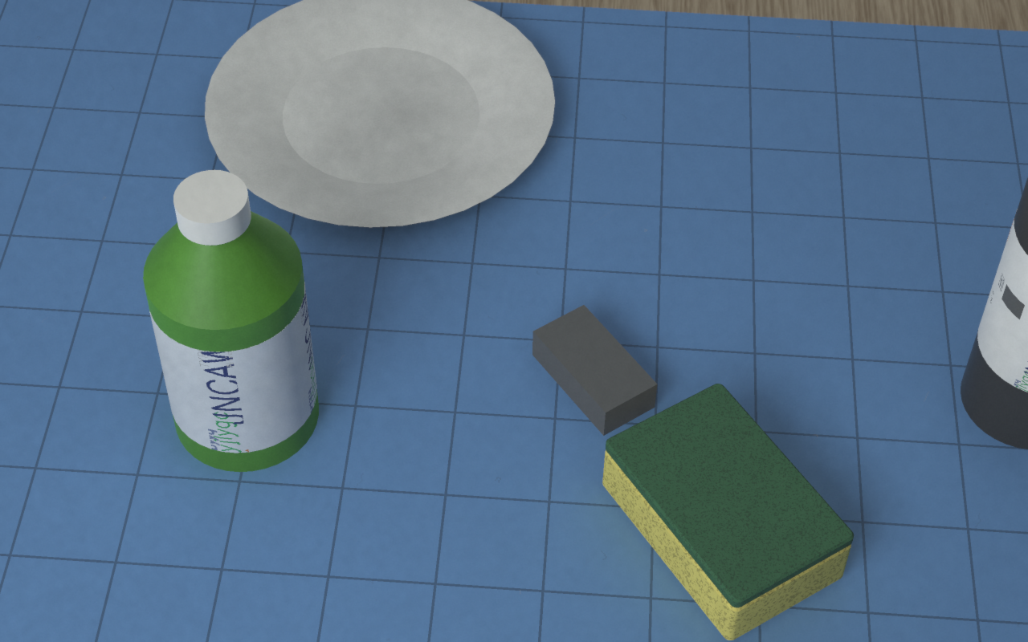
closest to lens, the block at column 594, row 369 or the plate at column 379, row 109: block
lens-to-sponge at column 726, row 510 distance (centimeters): 77.6
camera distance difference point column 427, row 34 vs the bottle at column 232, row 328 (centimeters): 25.7
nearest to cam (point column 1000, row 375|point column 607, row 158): point column 1000, row 375
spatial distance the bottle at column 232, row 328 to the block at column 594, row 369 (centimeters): 18.1
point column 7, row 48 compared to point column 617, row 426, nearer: point column 617, row 426
